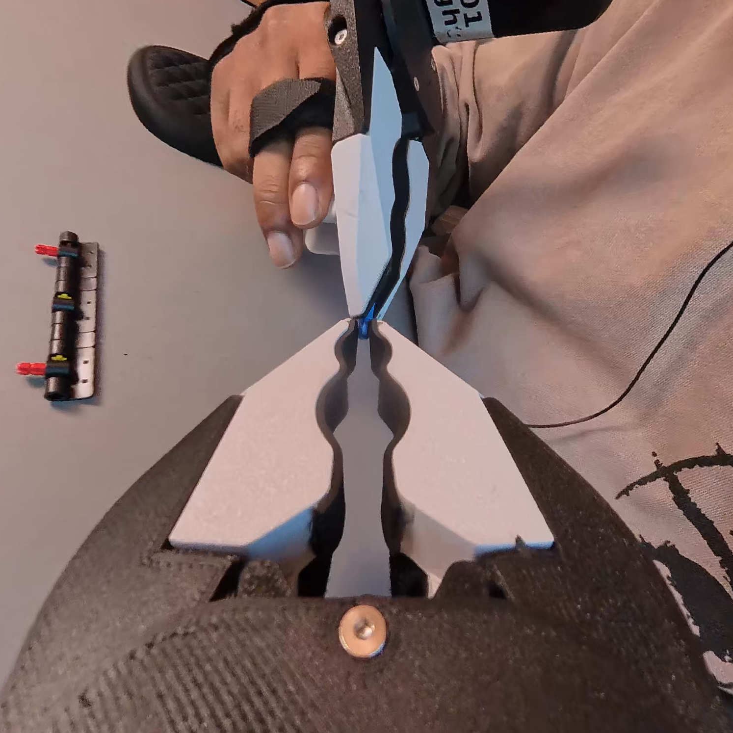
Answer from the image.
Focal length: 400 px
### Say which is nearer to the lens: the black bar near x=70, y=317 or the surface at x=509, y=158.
the black bar near x=70, y=317

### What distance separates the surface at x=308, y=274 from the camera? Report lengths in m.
0.266 meters

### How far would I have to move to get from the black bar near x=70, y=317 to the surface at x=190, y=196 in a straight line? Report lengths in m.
0.123 meters

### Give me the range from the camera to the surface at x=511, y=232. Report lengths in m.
0.257 meters

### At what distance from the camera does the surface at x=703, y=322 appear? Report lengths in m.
0.181 meters

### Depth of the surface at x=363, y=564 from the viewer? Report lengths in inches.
6.8 inches

